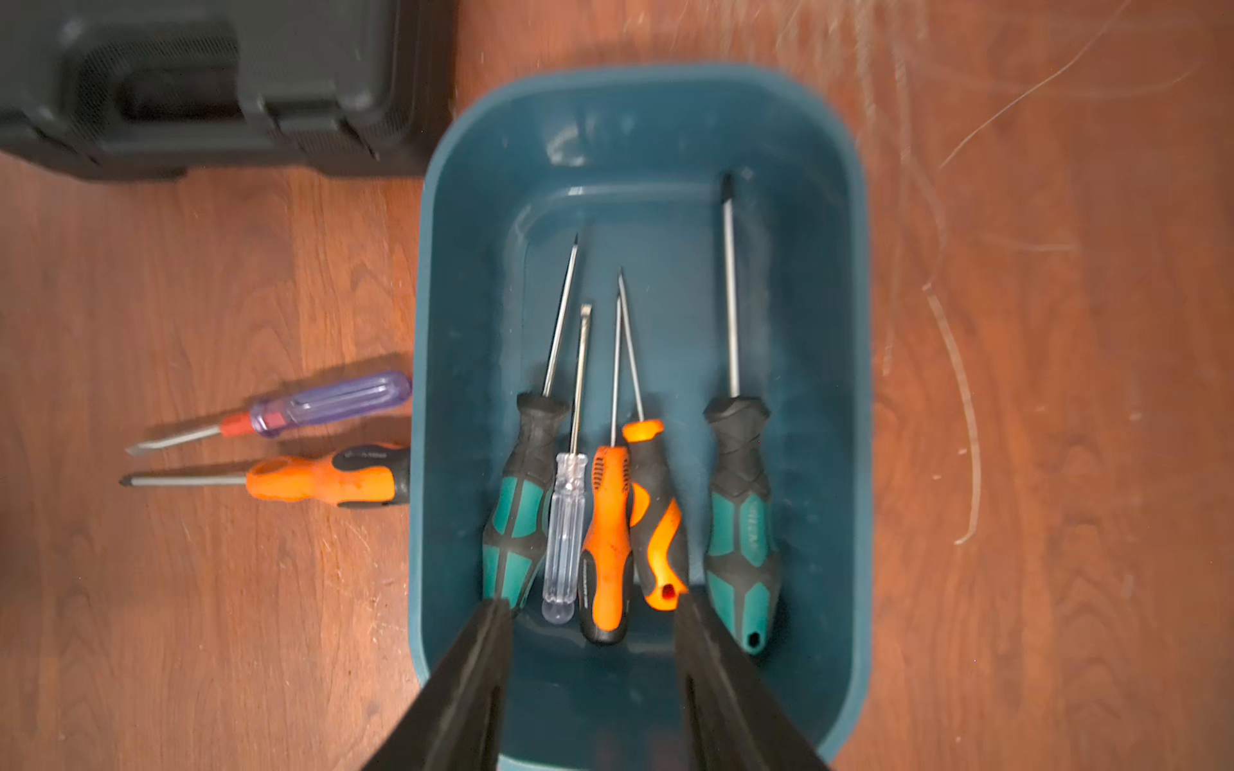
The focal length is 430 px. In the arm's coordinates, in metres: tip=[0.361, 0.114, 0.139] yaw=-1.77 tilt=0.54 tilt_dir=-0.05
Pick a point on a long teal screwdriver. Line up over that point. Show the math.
Long teal screwdriver: pixel (743, 558)
Where the gripper would land: (625, 513)
Error right in the picture ≈ 0.051 m
Error up in the picture ≈ -0.013 m
Picture right, in the arm's axes = (cos(yaw), sin(yaw)) = (cos(-1.77), sin(-1.77)) = (-0.198, -0.980)
Picture up, in the arm's axes = (-sin(yaw), cos(yaw)) = (0.980, -0.198)
Move = error right · picture right + error up · picture up = 0.051 · (-0.198, -0.980) + (-0.013) · (0.980, -0.198) = (-0.023, -0.047) m
Goal = tip + move = (0.361, 0.114) + (-0.023, -0.047) = (0.338, 0.067) m
Distance to move = √((-0.023)² + (-0.047)²) = 0.052 m
Lined up already (within 0.02 m)? 0.052 ≥ 0.02, so no
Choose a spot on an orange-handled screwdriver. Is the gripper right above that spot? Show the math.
Orange-handled screwdriver: pixel (357, 477)
Where the gripper would land: (625, 513)
Error right in the picture ≈ -0.128 m
Error up in the picture ≈ 0.014 m
Picture right, in the arm's axes = (cos(yaw), sin(yaw)) = (cos(-1.77), sin(-1.77)) = (-0.198, -0.980)
Picture up, in the arm's axes = (-sin(yaw), cos(yaw)) = (0.980, -0.198)
Move = error right · picture right + error up · picture up = -0.128 · (-0.198, -0.980) + 0.014 · (0.980, -0.198) = (0.039, 0.123) m
Goal = tip + move = (0.361, 0.114) + (0.039, 0.123) = (0.400, 0.237) m
Distance to move = √(0.039² + 0.123²) = 0.129 m
Lined up (within 0.02 m)? 0.129 ≥ 0.02, so no
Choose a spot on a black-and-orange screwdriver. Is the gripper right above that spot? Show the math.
Black-and-orange screwdriver: pixel (657, 525)
Where the gripper would land: (625, 513)
Error right in the picture ≈ 0.015 m
Error up in the picture ≈ -0.004 m
Picture right, in the arm's axes = (cos(yaw), sin(yaw)) = (cos(-1.77), sin(-1.77)) = (-0.198, -0.980)
Picture up, in the arm's axes = (-sin(yaw), cos(yaw)) = (0.980, -0.198)
Move = error right · picture right + error up · picture up = 0.015 · (-0.198, -0.980) + (-0.004) · (0.980, -0.198) = (-0.007, -0.014) m
Goal = tip + move = (0.361, 0.114) + (-0.007, -0.014) = (0.354, 0.100) m
Distance to move = √((-0.007)² + (-0.014)²) = 0.016 m
Lined up (within 0.02 m)? 0.016 < 0.02, so yes
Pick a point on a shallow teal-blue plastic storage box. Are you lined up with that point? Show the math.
Shallow teal-blue plastic storage box: pixel (601, 153)
Where the gripper would land: (625, 513)
Error right in the picture ≈ -0.010 m
Error up in the picture ≈ 0.156 m
Picture right, in the arm's axes = (cos(yaw), sin(yaw)) = (cos(-1.77), sin(-1.77)) = (-0.198, -0.980)
Picture up, in the arm's axes = (-sin(yaw), cos(yaw)) = (0.980, -0.198)
Move = error right · picture right + error up · picture up = -0.010 · (-0.198, -0.980) + 0.156 · (0.980, -0.198) = (0.155, -0.021) m
Goal = tip + move = (0.361, 0.114) + (0.155, -0.021) = (0.516, 0.093) m
Distance to move = √(0.155² + (-0.021)²) = 0.156 m
Lined up (within 0.02 m)? 0.156 ≥ 0.02, so no
